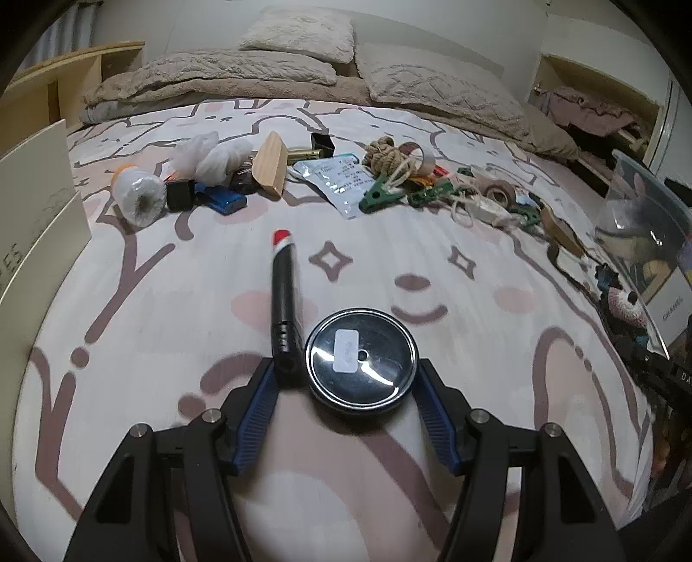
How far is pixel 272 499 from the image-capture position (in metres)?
0.074

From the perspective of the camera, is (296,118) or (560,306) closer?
(560,306)

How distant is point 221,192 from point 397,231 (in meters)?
0.150

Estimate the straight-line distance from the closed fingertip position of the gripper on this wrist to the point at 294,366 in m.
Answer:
0.031

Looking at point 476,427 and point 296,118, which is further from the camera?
point 296,118

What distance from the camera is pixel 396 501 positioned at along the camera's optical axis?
7.9 centimetres

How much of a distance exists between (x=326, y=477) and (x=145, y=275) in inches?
6.06

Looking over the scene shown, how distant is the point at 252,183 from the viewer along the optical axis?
8.30 inches

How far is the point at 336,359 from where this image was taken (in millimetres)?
106

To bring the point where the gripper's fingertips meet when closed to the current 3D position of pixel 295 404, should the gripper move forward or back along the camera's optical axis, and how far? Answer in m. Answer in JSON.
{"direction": "back", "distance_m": 0.028}

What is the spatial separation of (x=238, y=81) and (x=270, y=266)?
70.3cm

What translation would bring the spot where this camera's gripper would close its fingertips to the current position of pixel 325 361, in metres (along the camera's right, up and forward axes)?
(-0.007, 0.009, -0.025)

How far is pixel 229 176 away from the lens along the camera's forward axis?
209mm

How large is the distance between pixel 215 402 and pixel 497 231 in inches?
10.98

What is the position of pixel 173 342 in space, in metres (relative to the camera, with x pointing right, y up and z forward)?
(-0.083, -0.023, 0.110)

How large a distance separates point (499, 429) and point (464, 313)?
94mm

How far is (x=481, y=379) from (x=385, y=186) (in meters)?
0.179

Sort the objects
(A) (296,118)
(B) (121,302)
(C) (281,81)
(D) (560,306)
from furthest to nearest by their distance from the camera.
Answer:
(C) (281,81) → (A) (296,118) → (D) (560,306) → (B) (121,302)

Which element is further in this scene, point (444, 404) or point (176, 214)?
point (176, 214)

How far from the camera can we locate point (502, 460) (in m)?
0.053

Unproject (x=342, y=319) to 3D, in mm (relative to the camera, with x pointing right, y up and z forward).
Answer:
(0, -10, 116)

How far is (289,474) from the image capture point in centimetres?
8.2

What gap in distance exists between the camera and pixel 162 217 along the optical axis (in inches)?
7.00

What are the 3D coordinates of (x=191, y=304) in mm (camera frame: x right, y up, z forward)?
(-82, -4, 127)

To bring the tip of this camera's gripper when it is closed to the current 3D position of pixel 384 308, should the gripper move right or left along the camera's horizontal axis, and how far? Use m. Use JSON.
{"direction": "right", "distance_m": 0.023}

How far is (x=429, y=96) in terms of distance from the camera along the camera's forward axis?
2.013 ft

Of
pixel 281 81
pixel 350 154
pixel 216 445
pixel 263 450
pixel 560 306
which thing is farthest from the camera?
pixel 281 81
